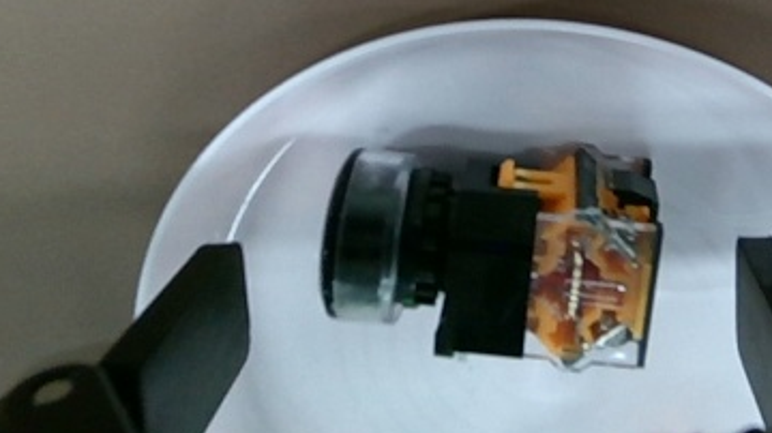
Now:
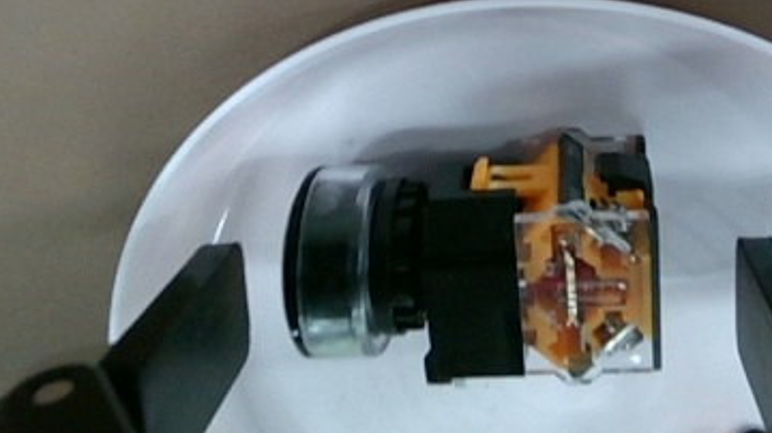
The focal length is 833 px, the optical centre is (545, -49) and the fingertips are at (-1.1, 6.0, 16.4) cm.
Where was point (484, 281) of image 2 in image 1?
[503, 267]
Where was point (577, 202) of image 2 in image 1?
[593, 209]
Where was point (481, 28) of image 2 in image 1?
[507, 46]
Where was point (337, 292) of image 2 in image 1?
[370, 261]
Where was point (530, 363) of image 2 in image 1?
[529, 347]
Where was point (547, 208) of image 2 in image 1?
[566, 211]
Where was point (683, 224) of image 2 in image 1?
[671, 242]
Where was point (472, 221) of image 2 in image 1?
[497, 214]
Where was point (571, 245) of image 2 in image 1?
[582, 247]
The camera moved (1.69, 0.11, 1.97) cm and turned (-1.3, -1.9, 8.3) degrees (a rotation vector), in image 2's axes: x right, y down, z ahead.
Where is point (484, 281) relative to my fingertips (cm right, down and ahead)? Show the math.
Same point in image 1: (503, 267)
Lens distortion: small
With the camera's turn undone = (503, 267) rotated by (1.3, 1.9, -8.3) degrees = (575, 246)
Shift in x = 575 - 484 = 91 px
Pixels from centre = 575 - 545 = 30 px
Depth = (focal length · move right - pixels from centre · move ahead) / shift = (833 · 1.69 - 30 · 1.97) / 91 = (1407.77 - 59.1) / 91 = 1348.67 / 91 = 14.8 cm
Right of the camera = (x - centre x) · depth / focal length = (484 - 545) · 14.8 / 833 = -1.1 cm
Down from the camera = (y - centre y) · depth / focal length = (281 - (-49)) · 14.8 / 833 = 5.9 cm
Offset = (right, down, depth) - fingertips = (-1.1, 5.9, 14.8) - (-1.1, 6.0, 16.4) = (0.0, -0.1, -1.6) cm
Between the fingers? yes
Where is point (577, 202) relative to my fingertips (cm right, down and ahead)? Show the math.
Same point in image 1: (593, 209)
Lens distortion: small
With the camera's turn undone = (593, 209) rotated by (1.3, 1.9, -8.3) degrees = (656, 178)
Shift in x = 656 - 577 = 79 px
Pixels from centre = 656 - 545 = 111 px
Depth = (focal length · move right - pixels from centre · move ahead) / shift = (833 · 1.69 - 111 · 1.97) / 79 = (1407.77 - 218.67) / 79 = 1189.1 / 79 = 15.1 cm
Right of the camera = (x - centre x) · depth / focal length = (577 - 545) · 15.1 / 833 = 0.6 cm
Down from the camera = (y - centre y) · depth / focal length = (202 - (-49)) · 15.1 / 833 = 4.5 cm
Offset = (right, down, depth) - fingertips = (0.6, 4.5, 15.1) - (-1.1, 6.0, 16.4) = (1.7, -1.5, -1.3) cm
Between the fingers? maybe
